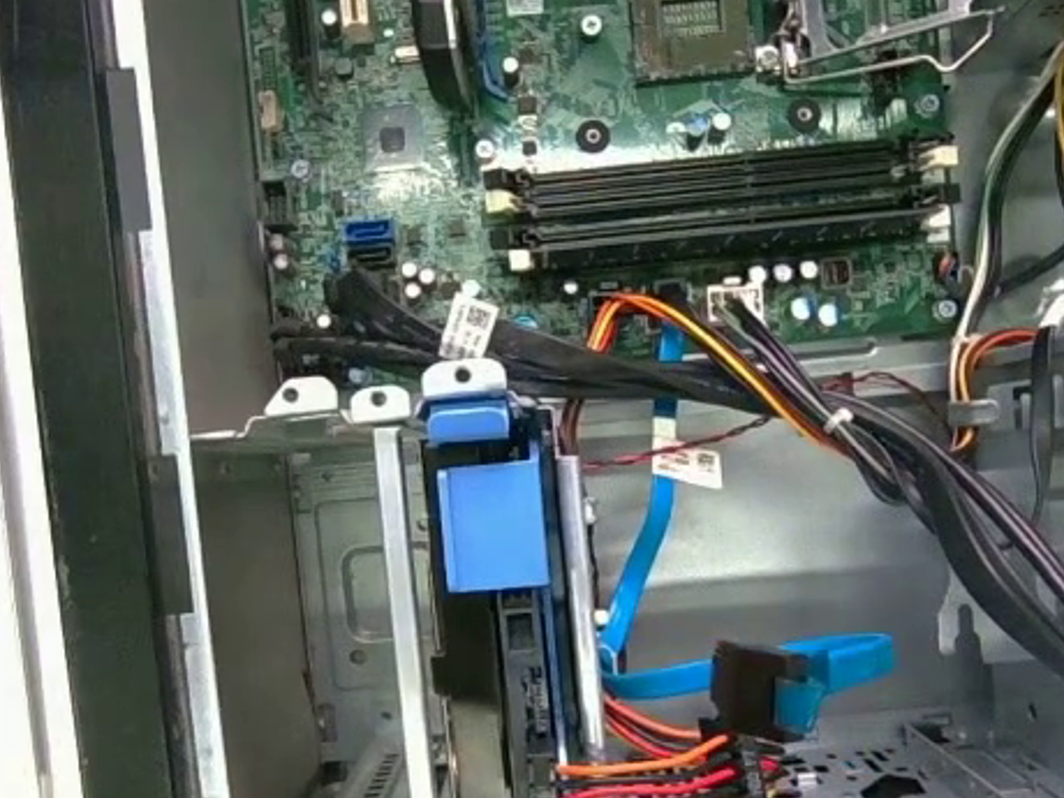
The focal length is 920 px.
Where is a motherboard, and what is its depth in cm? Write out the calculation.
Position in the image: (708, 68)
Endpoints: (257, 136), (944, 136)
Size in the image = 944 − 257 = 687 px
Physical size ≈ 24.3 cm
Distance = focal length × physical size / size in the image = 920 × 24.3 / 687 = 32.5 cm
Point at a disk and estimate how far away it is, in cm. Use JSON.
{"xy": [519, 690], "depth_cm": 19.8}
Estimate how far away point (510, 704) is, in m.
0.198
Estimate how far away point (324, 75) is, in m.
0.328
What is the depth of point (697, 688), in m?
0.237
